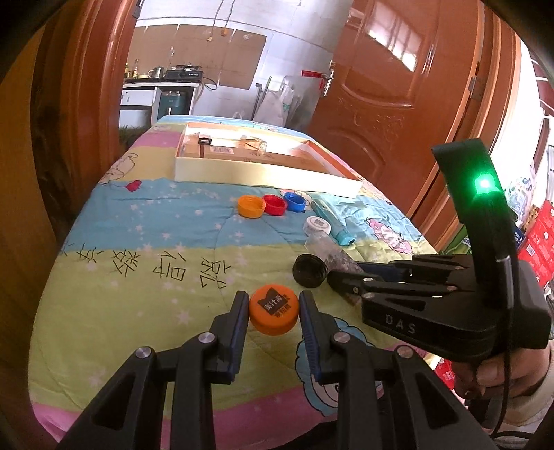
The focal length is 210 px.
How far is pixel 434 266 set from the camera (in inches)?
5.41

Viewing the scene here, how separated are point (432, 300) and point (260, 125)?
724 mm

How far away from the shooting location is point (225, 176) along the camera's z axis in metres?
0.261

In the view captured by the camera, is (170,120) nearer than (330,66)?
Yes

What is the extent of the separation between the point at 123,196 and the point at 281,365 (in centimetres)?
22.8

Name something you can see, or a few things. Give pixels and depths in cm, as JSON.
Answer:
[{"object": "orange lid", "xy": [274, 312], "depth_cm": 11.5}]

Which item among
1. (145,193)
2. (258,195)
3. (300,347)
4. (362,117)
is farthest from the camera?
(362,117)

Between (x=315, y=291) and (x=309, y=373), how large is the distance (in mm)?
72

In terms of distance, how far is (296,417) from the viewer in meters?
0.093

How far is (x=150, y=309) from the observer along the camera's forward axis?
11.7 centimetres

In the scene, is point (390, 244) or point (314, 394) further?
point (390, 244)

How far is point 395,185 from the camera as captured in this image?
668 millimetres

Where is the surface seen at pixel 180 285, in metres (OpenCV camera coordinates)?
(-0.068, 0.031, 0.140)

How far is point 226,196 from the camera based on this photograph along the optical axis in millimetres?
245

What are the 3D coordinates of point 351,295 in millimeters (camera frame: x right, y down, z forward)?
(66, 46, 172)

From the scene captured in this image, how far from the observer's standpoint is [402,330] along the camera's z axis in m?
0.088

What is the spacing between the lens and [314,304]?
4.14 inches

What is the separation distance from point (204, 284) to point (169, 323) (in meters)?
0.041
